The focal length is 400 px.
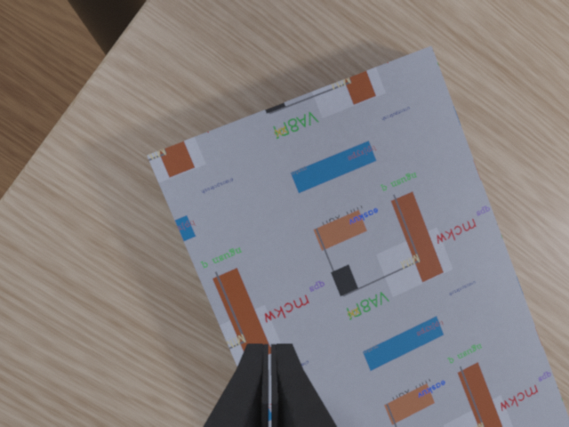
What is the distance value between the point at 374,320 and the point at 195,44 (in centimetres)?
14.9

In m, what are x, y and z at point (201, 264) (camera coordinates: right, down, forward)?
(-0.035, 0.022, 0.166)

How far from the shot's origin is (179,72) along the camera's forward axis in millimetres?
178

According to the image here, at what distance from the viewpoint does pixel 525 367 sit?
0.195 metres

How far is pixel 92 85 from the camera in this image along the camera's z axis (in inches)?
6.74

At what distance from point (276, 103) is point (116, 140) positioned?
0.243 feet

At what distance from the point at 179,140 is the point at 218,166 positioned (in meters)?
0.026

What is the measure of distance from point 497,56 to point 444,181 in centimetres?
7.6

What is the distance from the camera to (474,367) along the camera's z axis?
0.190 meters

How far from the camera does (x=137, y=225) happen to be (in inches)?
6.91

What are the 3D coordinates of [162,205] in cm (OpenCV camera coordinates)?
(-5.6, -0.4, 17.7)

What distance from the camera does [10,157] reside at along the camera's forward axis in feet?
2.949

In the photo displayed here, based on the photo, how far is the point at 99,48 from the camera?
0.931 m

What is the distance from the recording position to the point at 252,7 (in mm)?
183
